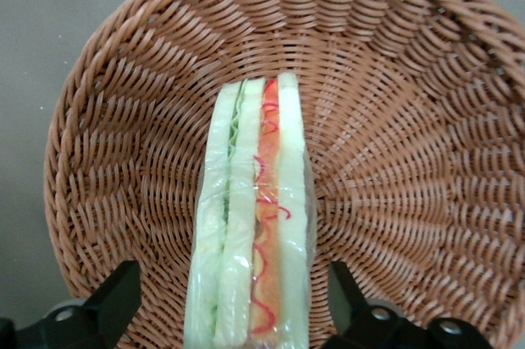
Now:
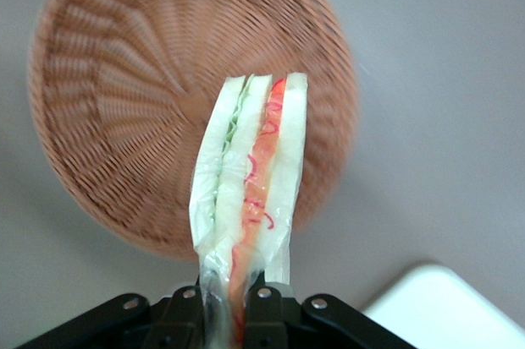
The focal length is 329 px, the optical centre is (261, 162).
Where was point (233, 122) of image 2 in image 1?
moved
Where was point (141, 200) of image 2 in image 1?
hidden
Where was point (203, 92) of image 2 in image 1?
hidden
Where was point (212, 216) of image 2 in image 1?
moved
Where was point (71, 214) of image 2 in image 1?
hidden
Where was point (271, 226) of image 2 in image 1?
moved
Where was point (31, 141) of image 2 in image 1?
[34, 235]
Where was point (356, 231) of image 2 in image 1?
out of view
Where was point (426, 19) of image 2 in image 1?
out of view
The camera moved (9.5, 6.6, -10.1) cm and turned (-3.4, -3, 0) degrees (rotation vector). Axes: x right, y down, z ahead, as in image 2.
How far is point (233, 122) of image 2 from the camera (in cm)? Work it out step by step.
Match in image 1: it moved, so can't triangulate
Depth: about 16.1 cm
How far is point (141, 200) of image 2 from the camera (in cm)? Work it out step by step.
Match in image 1: hidden, so can't triangulate
Depth: about 34.8 cm
